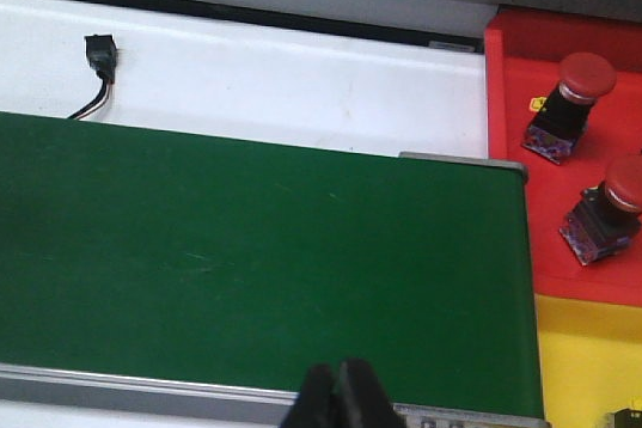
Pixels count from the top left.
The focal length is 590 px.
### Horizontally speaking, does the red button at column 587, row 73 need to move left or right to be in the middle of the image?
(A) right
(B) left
(B) left

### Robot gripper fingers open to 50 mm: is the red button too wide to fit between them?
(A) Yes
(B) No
(B) No

